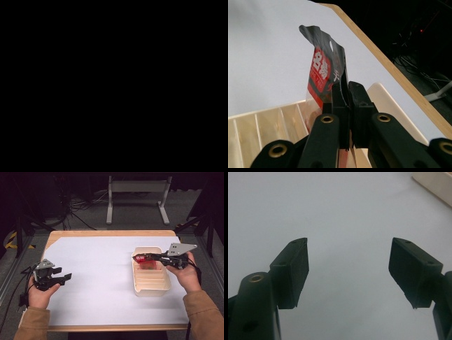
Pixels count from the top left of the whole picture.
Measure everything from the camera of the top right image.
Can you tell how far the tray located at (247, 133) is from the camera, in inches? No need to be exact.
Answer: 7in
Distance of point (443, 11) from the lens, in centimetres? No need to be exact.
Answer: 92cm
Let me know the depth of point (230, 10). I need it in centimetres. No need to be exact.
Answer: 38cm
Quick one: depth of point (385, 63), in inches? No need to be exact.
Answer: 19in
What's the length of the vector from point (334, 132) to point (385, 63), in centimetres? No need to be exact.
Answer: 44cm
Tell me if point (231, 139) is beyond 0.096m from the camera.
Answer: Yes
